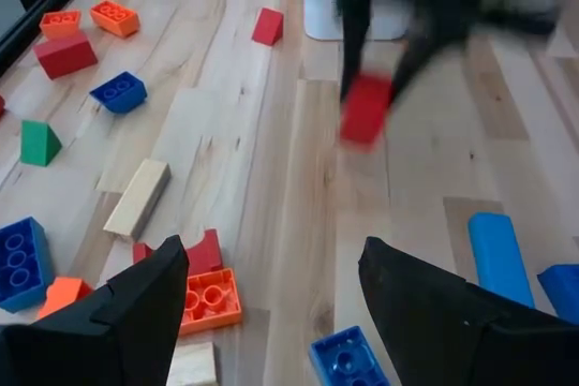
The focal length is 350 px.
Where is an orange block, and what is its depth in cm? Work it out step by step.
Pixel: (211, 301)
Edges: (200, 275), (212, 327)
Span in pixels = sqrt((212 - 200)**2 + (327 - 275)**2) = 53 px
Physical span ~ 3.5 cm
Distance from the camera = focal length * physical span / span in pixels = 350 * 3.5 / 53 = 23.1 cm
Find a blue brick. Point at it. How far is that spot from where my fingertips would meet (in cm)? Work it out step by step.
Where the fingertips would meet: at (272, 257), depth ~ 11.0 cm
Blue brick: at (121, 92), depth ~ 36.0 cm
Forward = object depth - fingertip depth = 36.0 - 11.0 = 25.0 cm
Right of the fingertips ~ -13.3 cm
Down from the fingertips ~ -12.7 cm
Distance = sqrt(forward**2 + right**2 + down**2) = sqrt(25.0**2 + (-13.3)**2 + (-12.7)**2) = 31.0 cm
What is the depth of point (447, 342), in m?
0.066
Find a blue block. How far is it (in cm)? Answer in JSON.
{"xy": [20, 256], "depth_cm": 25.7}
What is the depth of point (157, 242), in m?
0.277
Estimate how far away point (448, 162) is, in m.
0.308
